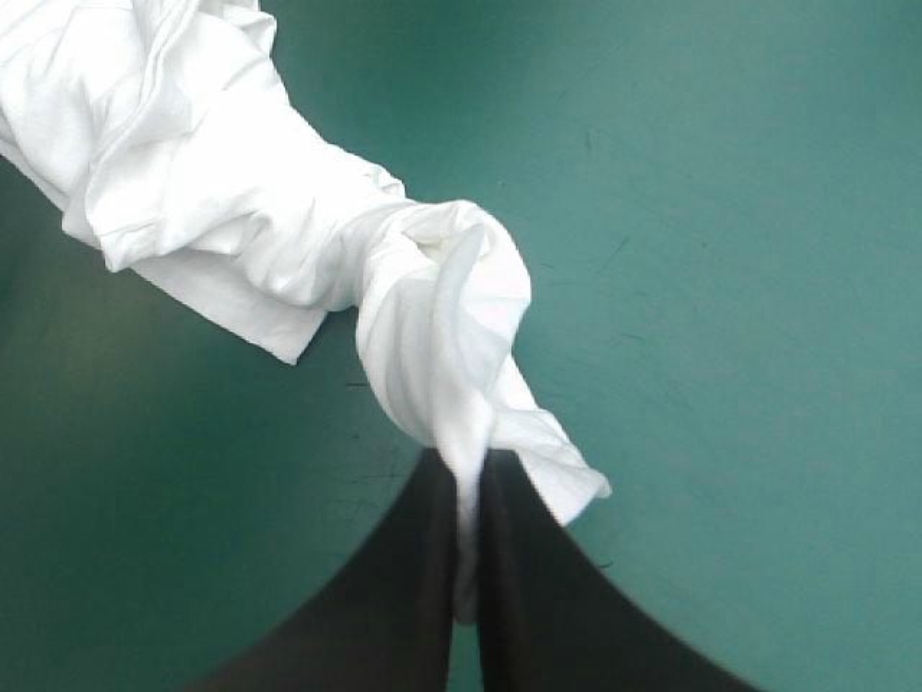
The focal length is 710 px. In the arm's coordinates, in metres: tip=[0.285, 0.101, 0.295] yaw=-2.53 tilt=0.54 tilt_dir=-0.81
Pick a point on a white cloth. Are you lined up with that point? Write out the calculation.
White cloth: at (149, 116)
Going straight down, the gripper lands at: (498, 459)
Offset right in the image ≈ -0.115 m
Offset up in the image ≈ 0.113 m
Image right, in the arm's axes = (cos(yaw), sin(yaw)) = (cos(-2.53), sin(-2.53)) = (-0.819, -0.574)
Image up, in the arm's axes = (-sin(yaw), cos(yaw)) = (0.574, -0.819)
Move = offset right × image right + offset up × image up = -0.115 × (-0.819, -0.574) + 0.113 × (0.574, -0.819) = (0.159, -0.027) m
Goal = tip + move = (0.285, 0.101) + (0.159, -0.027) = (0.444, 0.074) m
Length of the move = √(0.159² + (-0.027)²) = 0.161 m
Lined up (within 0.02 m)? 0.161 ≥ 0.02, so no
